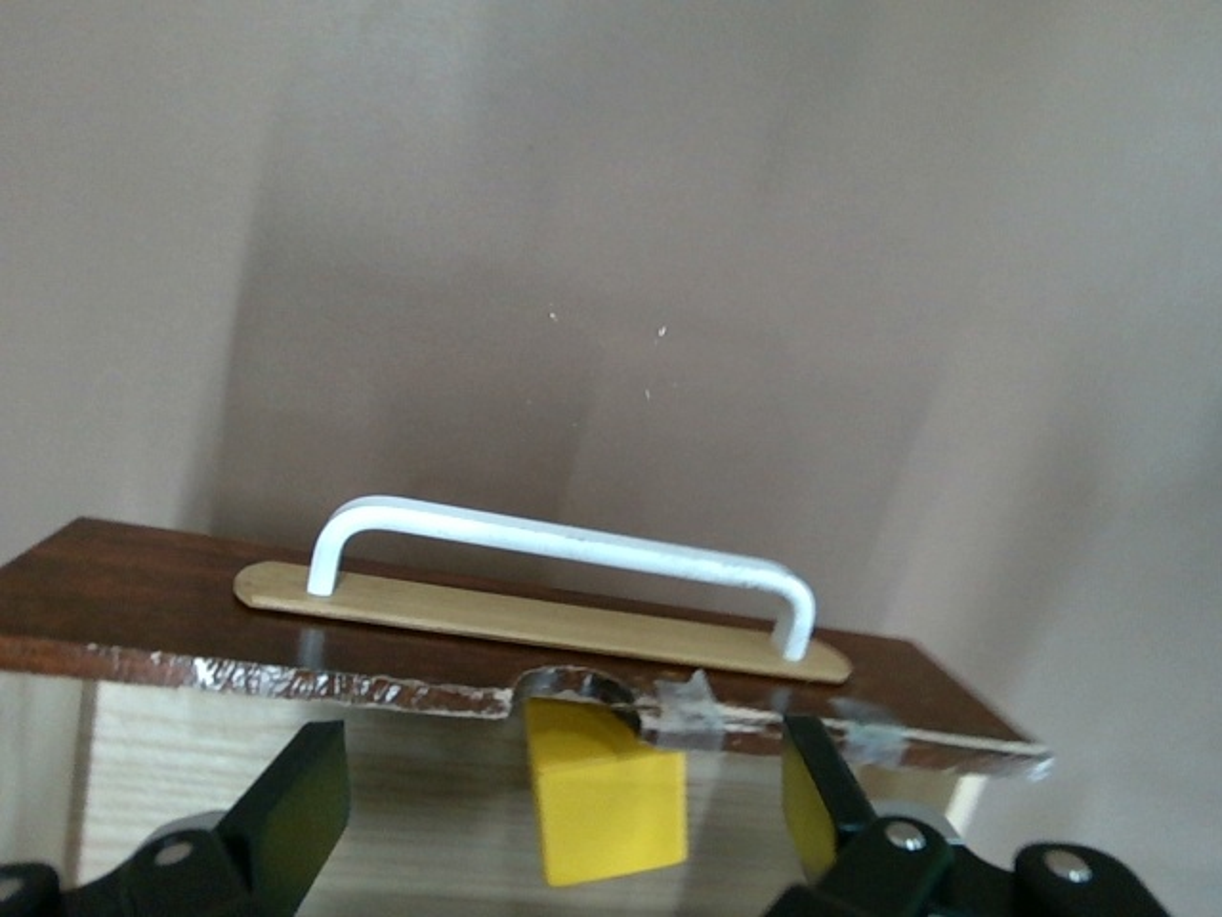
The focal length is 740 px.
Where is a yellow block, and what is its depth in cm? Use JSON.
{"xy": [608, 791], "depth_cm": 23.6}
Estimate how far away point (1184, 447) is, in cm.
45.4
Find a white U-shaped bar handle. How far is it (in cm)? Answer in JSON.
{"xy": [371, 514], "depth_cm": 21.7}
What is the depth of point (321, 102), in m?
0.31
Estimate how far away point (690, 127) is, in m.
0.34
